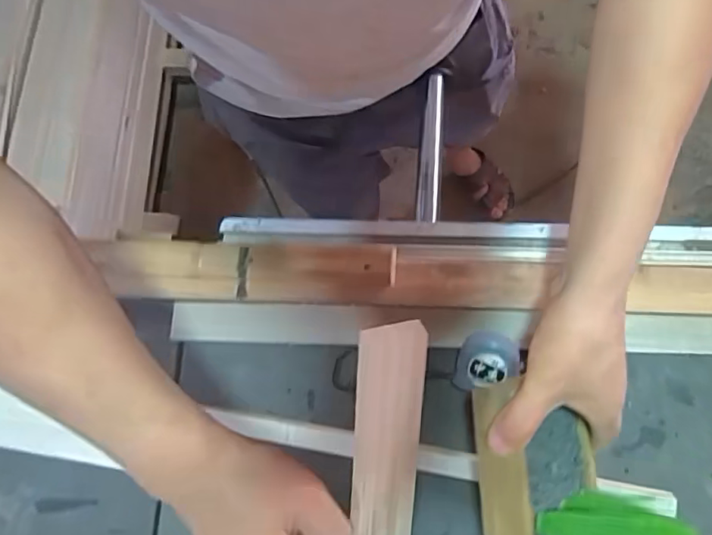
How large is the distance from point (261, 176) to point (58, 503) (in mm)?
960

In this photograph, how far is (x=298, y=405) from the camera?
576 millimetres

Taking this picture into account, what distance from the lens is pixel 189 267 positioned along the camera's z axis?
58.2 centimetres

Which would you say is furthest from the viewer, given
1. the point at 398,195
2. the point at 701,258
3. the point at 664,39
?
the point at 398,195

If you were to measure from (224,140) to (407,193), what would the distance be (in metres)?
0.487

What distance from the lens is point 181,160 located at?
58.81 inches

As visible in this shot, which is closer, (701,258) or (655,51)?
(655,51)

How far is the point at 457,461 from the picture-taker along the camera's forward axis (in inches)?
20.57

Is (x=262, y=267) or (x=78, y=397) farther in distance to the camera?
(x=262, y=267)

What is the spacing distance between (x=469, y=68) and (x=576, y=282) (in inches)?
18.26

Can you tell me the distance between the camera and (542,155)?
1376mm

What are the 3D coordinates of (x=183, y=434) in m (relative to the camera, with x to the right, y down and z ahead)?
(-0.100, 0.100, 0.376)

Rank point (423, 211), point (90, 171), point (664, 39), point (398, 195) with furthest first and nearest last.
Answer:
1. point (398, 195)
2. point (90, 171)
3. point (423, 211)
4. point (664, 39)

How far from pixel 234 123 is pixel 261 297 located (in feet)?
0.762

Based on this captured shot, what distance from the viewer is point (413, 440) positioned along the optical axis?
393mm

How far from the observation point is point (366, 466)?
0.372 meters

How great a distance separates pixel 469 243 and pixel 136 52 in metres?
1.023

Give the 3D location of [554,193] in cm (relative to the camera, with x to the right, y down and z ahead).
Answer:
(53.0, -19.8, 134.5)

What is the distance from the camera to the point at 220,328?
0.600 m

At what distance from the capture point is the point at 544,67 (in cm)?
137.1

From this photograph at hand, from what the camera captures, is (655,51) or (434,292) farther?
(434,292)

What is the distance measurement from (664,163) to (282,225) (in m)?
0.391

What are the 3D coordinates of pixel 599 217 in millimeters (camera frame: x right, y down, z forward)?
(169, -35, 346)
